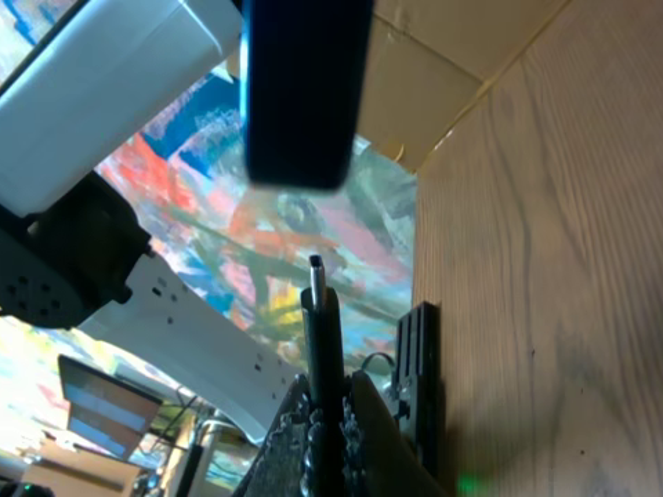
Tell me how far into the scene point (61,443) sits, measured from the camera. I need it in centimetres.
285.4 centimetres
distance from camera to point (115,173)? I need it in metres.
1.030 metres
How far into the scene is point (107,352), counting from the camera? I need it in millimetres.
1712 millimetres
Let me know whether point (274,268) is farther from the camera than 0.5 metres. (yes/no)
yes
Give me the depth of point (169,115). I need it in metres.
0.890 metres
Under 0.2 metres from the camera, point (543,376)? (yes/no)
no
